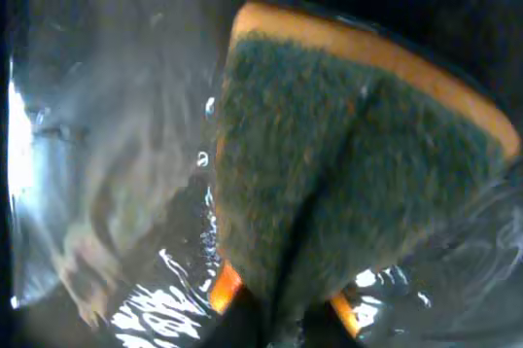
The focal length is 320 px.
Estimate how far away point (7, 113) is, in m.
0.086
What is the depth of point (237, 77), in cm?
7.1
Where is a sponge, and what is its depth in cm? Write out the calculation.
Location: (363, 141)
Opposite edges: (231, 42), (410, 247)
Apparent span = √((410 − 231)² + (247 − 42)²) = 272 px
True span ≈ 6.4 cm
Distance from the camera = focal length × true span / apparent span = 320 × 6.4 / 272 = 7.5 cm
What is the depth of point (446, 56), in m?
0.066
